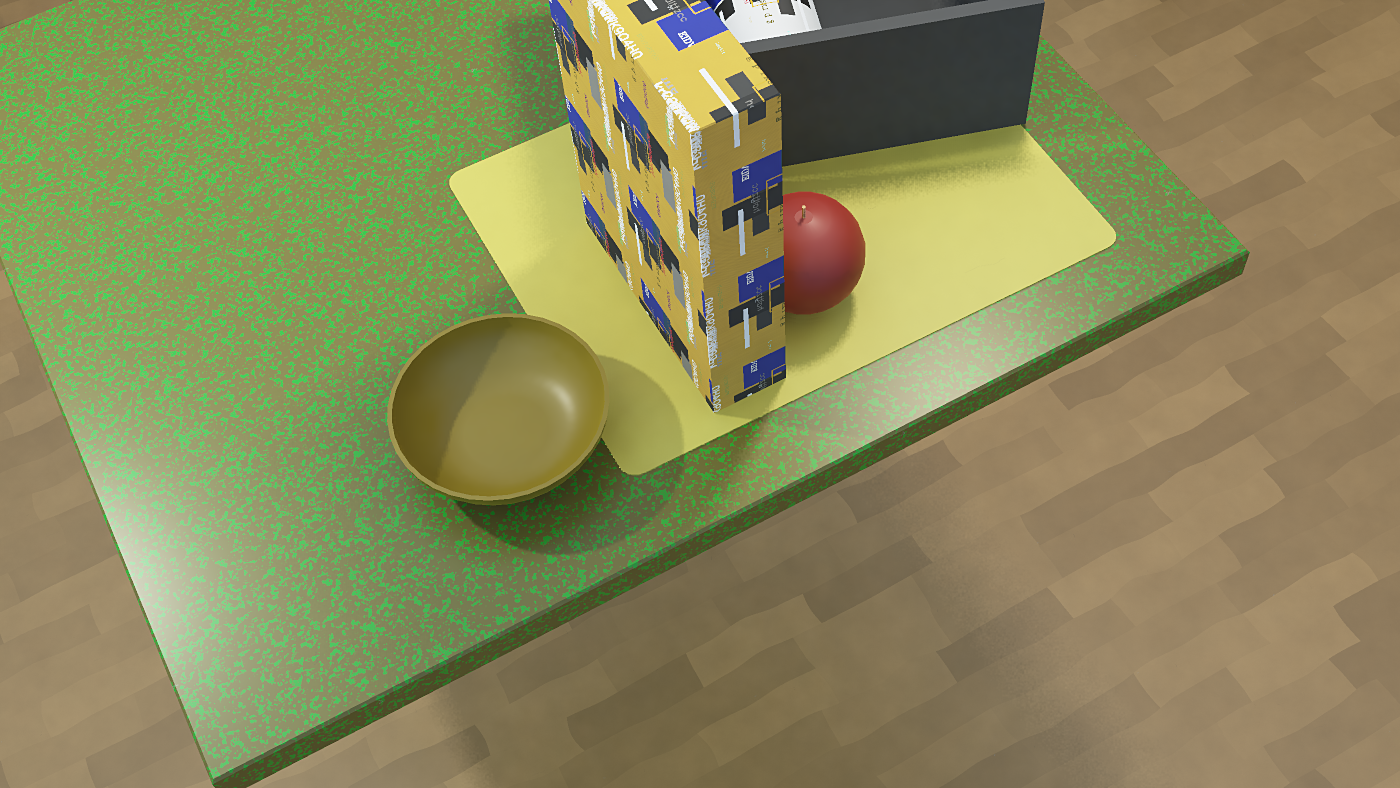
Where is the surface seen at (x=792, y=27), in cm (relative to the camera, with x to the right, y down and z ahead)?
(6.6, -26.0, 119.8)

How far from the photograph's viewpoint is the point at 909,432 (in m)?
1.11

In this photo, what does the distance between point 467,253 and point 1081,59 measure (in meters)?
1.29

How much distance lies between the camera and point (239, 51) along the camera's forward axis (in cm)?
133.1

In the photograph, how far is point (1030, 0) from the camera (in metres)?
1.15

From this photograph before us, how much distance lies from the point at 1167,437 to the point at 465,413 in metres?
1.05

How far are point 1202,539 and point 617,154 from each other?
1.05 metres

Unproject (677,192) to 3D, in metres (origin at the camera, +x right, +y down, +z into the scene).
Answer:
(-0.013, -0.115, 0.964)

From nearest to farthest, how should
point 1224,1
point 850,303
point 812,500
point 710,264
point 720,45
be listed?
point 720,45
point 710,264
point 850,303
point 812,500
point 1224,1

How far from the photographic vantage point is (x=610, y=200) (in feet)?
3.67

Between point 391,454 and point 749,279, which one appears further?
point 391,454

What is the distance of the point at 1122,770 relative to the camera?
1710mm

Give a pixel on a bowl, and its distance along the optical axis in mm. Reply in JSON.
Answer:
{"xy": [498, 408], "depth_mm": 1125}

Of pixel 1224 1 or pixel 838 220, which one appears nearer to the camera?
pixel 838 220

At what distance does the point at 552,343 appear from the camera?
112.7cm

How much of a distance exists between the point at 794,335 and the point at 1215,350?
0.99 metres

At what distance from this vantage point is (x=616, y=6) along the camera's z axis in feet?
3.10

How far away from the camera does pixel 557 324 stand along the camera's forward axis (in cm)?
111.8
